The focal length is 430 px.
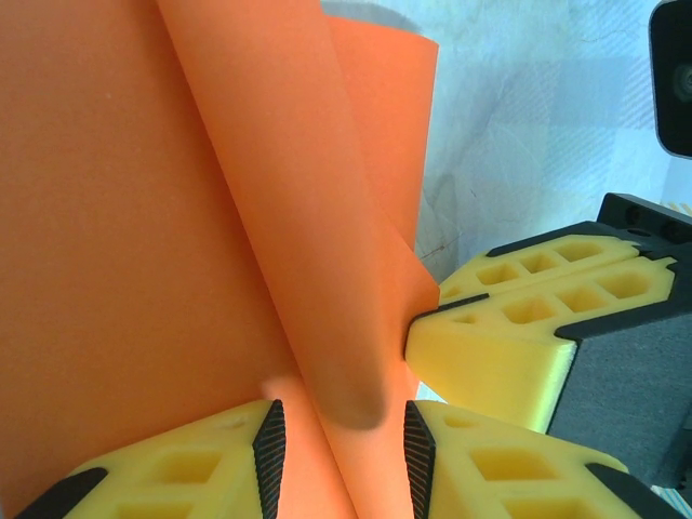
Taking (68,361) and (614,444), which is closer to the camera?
(68,361)

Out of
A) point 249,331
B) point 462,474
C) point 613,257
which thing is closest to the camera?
point 462,474

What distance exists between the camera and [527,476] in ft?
0.221

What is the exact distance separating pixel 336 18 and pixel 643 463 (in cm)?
12.2

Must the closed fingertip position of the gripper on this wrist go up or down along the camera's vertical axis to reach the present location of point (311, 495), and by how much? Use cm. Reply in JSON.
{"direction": "down", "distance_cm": 2.7}

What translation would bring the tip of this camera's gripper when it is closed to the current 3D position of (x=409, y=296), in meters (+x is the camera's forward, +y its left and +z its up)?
(0.016, -0.017, 0.026)

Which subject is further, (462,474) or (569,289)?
(569,289)

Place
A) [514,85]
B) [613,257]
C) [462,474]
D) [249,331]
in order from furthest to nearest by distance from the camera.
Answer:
[514,85] > [613,257] > [249,331] > [462,474]

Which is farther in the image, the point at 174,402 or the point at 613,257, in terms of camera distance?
the point at 613,257

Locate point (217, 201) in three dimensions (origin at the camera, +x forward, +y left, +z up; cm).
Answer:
(7.3, 2.1, 1.0)

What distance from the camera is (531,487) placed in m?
0.058

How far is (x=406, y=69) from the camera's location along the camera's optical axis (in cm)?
9.6

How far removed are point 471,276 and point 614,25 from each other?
0.596 feet

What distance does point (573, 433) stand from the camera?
96mm

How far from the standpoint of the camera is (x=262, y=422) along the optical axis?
0.254ft

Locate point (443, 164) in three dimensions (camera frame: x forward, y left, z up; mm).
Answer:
(124, -30, 28)

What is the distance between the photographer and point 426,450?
0.239ft

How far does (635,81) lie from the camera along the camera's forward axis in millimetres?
270

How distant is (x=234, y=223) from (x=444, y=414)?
0.175ft

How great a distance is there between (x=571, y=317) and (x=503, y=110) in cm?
8.1

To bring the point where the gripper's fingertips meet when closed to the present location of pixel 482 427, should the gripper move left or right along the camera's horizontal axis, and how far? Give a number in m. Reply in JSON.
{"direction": "right", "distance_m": 0.025}

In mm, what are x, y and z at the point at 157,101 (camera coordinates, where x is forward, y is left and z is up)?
(62, 27, 24)

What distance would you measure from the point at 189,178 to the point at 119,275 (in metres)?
0.019

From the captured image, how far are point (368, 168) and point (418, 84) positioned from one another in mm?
26

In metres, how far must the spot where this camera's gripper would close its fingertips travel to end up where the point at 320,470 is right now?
0.028

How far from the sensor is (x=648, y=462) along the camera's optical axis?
101mm

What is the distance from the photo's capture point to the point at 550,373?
8.9cm
